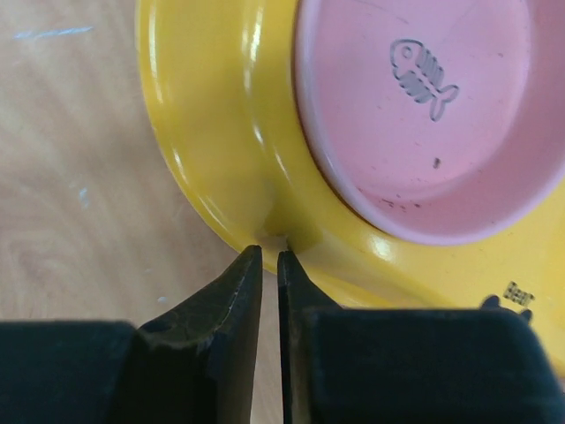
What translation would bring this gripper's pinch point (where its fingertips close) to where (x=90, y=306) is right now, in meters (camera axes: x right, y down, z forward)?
(-0.072, 0.021, 0.002)

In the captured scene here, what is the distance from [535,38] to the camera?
0.155 metres

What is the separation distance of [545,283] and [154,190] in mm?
180

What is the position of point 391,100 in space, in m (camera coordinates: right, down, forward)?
(0.042, -0.043, 0.147)

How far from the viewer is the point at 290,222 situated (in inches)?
5.42

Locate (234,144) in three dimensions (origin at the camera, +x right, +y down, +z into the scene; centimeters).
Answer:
(-1.6, -2.3, 12.7)

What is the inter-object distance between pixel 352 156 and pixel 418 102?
35mm

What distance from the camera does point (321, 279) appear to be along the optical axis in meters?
0.159

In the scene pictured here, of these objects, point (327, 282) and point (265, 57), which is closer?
point (265, 57)

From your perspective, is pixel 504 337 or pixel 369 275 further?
pixel 369 275

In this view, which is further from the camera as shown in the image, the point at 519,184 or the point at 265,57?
the point at 519,184

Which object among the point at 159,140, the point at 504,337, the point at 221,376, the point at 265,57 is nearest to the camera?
the point at 504,337

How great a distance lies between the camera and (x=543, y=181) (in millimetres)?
146

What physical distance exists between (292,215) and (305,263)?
27mm

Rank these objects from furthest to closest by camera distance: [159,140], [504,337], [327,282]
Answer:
[327,282] > [159,140] > [504,337]

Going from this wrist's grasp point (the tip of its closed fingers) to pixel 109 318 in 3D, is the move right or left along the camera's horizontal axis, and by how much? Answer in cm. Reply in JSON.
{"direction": "left", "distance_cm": 6.6}

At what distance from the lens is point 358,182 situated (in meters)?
0.151

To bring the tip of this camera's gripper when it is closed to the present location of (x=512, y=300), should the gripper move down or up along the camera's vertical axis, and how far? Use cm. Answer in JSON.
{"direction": "down", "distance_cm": 2.4}

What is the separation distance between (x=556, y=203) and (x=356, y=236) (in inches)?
3.83

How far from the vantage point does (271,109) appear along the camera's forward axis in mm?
118

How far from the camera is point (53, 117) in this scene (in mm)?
128

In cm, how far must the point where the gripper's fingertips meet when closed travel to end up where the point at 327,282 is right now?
2.9

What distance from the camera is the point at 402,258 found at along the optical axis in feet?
0.488

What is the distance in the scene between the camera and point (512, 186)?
152mm

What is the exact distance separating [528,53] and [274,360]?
18.1cm

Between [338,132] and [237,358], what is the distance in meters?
0.089

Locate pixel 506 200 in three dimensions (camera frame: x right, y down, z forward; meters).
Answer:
(0.090, -0.004, 0.150)
